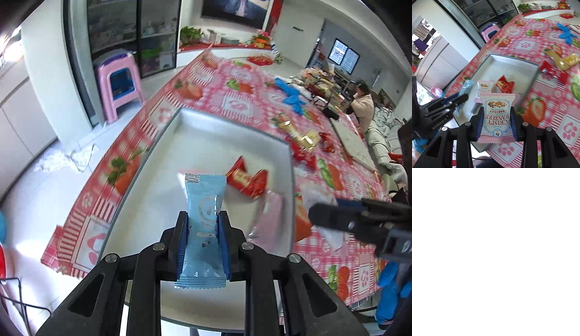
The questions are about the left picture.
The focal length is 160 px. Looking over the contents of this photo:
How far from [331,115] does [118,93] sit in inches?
53.55

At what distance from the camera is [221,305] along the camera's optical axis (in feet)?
0.462

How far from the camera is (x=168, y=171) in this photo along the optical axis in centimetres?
22.6

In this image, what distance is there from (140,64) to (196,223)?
1.673m

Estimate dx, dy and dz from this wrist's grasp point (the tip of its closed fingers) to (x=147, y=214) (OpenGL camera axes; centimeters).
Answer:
(-6.9, -1.3, -5.8)

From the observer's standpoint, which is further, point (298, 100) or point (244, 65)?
point (244, 65)

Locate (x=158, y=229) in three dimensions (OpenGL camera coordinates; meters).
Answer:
(-0.054, -0.064, -0.181)

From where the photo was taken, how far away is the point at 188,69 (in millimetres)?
352

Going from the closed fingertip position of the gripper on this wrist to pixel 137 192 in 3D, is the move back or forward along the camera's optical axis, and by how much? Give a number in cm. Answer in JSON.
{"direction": "forward", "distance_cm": 5.8}

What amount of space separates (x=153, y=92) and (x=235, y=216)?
4.620 ft

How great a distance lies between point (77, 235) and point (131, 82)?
122.4 centimetres

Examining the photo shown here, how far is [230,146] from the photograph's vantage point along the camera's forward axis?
26.7 cm

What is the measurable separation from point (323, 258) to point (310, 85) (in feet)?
4.898

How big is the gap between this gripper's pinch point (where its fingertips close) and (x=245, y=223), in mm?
93

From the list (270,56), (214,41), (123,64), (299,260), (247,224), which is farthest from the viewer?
(270,56)

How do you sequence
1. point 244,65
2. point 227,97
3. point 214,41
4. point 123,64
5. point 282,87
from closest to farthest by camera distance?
1. point 227,97
2. point 282,87
3. point 244,65
4. point 123,64
5. point 214,41

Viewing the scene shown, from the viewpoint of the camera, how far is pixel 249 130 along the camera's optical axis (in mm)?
257

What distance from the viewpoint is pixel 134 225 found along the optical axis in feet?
0.582

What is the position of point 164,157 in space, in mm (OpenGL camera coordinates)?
(-58, 30, -236)

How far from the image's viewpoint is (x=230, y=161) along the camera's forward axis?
9.85 inches

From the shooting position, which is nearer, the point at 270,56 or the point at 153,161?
the point at 153,161

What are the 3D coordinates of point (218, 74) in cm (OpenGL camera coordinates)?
(5.2, 33.6, -44.3)

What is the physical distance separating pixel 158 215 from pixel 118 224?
5.2 cm

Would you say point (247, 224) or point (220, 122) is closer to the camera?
point (247, 224)

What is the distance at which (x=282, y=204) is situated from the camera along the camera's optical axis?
0.673 ft

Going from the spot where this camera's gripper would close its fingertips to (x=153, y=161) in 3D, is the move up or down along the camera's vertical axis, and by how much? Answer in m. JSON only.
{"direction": "up", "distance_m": 0.056}

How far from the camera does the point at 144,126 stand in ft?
0.770
